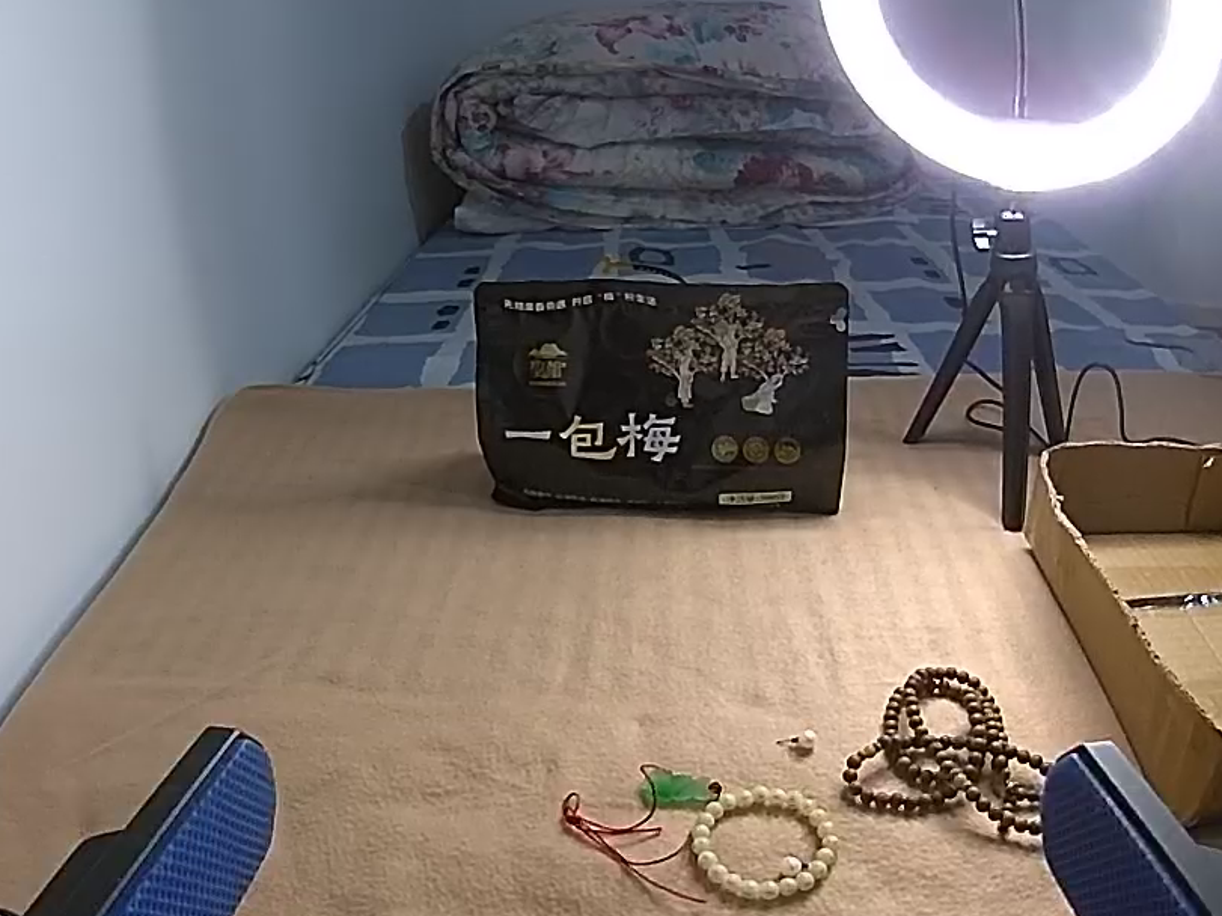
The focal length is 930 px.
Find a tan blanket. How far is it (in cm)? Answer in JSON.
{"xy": [418, 672], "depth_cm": 46.7}
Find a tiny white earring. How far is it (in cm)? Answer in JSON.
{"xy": [802, 740], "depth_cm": 41.3}
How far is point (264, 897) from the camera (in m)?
0.338
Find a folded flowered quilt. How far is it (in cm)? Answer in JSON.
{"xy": [665, 109], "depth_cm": 124.1}
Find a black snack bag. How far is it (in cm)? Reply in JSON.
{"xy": [659, 396], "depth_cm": 58.4}
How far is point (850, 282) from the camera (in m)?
1.082
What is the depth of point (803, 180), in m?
1.297
